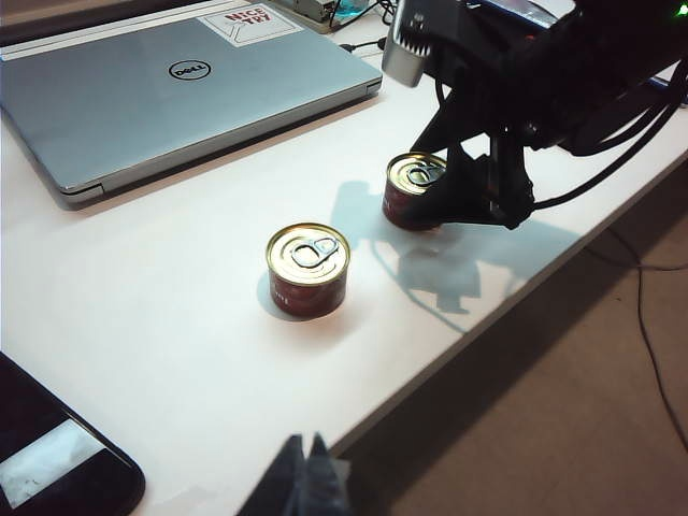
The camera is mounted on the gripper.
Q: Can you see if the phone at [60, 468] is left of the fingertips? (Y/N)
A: Y
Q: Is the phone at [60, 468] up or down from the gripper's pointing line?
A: down
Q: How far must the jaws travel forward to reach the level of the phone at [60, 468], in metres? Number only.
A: 0.094
